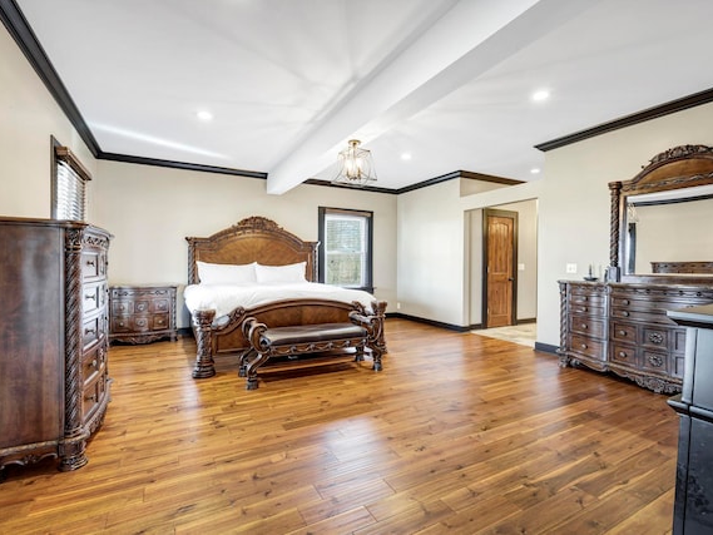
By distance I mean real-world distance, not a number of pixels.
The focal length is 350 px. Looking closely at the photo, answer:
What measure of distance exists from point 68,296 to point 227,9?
1.91 metres

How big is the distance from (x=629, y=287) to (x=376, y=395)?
2642 mm

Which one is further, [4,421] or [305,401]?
[305,401]

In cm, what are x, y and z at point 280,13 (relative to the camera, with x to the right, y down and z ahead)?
(-47, -156, 217)

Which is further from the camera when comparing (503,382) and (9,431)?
(503,382)

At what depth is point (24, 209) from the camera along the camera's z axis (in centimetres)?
254

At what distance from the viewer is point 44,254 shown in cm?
188

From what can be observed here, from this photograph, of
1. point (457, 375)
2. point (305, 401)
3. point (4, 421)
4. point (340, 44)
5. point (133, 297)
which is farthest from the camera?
point (133, 297)

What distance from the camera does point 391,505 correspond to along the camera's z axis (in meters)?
1.68

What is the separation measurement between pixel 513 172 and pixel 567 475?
5.13 meters

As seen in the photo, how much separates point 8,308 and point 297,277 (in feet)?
14.0

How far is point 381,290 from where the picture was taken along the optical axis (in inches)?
290

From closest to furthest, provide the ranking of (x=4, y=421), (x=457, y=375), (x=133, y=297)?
1. (x=4, y=421)
2. (x=457, y=375)
3. (x=133, y=297)

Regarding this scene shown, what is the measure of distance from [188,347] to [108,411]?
2038 millimetres

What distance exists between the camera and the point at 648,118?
3552mm

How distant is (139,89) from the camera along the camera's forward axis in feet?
10.4

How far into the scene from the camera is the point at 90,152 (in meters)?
4.66

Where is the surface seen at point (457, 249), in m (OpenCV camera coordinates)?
(1.74, -0.30, 6.04)

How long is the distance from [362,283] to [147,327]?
12.6ft

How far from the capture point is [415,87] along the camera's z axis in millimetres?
2419

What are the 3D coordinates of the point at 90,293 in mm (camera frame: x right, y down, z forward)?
(-1672, 166, 2228)

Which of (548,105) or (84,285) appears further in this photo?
(548,105)

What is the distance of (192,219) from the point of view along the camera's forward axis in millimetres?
5647
